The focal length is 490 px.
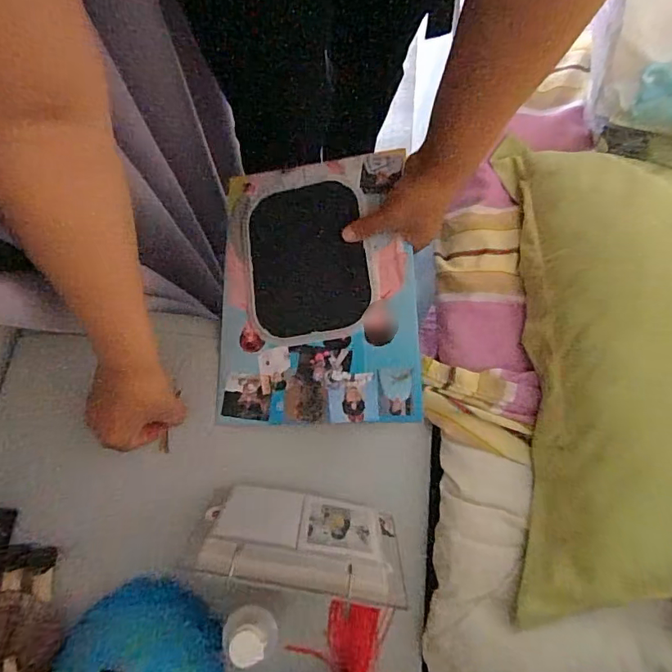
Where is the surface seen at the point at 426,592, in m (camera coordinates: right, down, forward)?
(0.079, 0.224, 0.460)

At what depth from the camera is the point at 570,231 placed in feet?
1.446

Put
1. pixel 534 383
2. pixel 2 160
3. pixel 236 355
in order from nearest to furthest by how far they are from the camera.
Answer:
1. pixel 2 160
2. pixel 534 383
3. pixel 236 355

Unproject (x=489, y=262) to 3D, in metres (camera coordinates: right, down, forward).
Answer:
(0.155, -0.076, 0.497)

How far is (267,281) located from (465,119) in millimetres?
246

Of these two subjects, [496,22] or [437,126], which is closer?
[496,22]

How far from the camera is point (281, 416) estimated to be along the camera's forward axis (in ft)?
1.563

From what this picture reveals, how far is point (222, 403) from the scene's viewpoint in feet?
1.611

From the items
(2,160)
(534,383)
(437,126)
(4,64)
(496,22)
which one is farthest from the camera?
(534,383)

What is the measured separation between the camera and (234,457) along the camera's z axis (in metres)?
0.550

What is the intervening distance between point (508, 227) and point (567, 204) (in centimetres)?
6.1

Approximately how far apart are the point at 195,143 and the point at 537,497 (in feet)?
1.816

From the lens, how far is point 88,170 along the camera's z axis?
312mm

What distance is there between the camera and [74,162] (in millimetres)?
305

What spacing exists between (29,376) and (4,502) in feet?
0.382

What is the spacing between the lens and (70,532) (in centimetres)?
48.2

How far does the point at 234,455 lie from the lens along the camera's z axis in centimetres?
55.2

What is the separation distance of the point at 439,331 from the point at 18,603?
0.449 metres

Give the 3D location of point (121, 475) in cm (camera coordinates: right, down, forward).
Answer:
(-22.0, 14.1, 51.7)

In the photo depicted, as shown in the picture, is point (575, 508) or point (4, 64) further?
point (575, 508)

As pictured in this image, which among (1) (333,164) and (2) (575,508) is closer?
(2) (575,508)

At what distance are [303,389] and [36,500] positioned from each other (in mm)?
273

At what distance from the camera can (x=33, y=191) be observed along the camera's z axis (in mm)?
301
